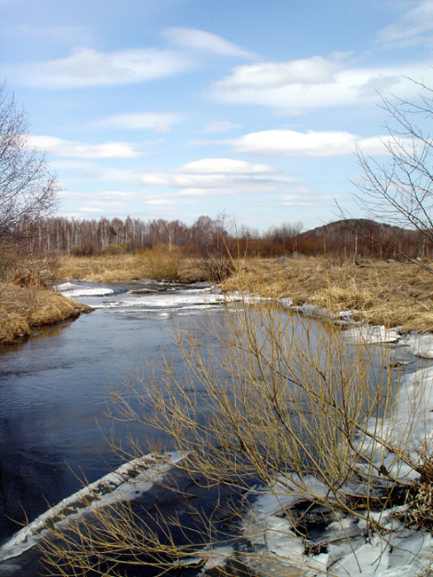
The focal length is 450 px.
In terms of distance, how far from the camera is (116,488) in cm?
455

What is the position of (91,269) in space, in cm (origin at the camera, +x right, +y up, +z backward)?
(-1058, 162, -3850)

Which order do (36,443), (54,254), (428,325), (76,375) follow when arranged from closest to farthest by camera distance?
(36,443) → (76,375) → (428,325) → (54,254)

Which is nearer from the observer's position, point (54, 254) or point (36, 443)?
point (36, 443)

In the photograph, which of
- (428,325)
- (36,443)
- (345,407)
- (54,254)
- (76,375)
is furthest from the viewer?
(54,254)

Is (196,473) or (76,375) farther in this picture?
(76,375)

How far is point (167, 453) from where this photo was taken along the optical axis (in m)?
5.12

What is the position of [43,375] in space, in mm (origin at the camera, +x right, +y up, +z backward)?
(-3342, -1675, -8781)

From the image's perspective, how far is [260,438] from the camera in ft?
14.0

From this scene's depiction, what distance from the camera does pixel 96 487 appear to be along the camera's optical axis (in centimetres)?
459

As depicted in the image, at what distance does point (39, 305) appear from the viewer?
14789 millimetres

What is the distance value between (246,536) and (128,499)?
1.40 meters

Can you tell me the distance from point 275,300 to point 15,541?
301cm

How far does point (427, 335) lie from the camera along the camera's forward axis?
10.3 meters

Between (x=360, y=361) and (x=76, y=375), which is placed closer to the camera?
(x=360, y=361)

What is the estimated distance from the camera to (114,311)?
679 inches

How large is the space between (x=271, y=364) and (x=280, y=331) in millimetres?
286

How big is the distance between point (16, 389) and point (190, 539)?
5247mm

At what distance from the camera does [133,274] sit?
33844mm

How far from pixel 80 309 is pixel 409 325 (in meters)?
11.5

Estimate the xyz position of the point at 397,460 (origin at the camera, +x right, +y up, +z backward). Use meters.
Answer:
(1.47, -1.40, -3.69)

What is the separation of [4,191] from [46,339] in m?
3.95

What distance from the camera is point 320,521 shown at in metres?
3.74
